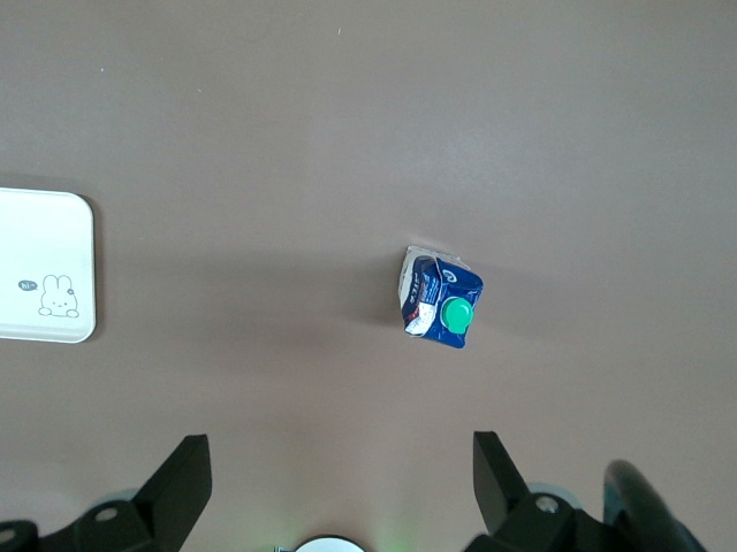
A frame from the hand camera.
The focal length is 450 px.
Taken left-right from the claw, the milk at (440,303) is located 82 millimetres to the right.
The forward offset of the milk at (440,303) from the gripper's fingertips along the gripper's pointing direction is 279 millimetres.
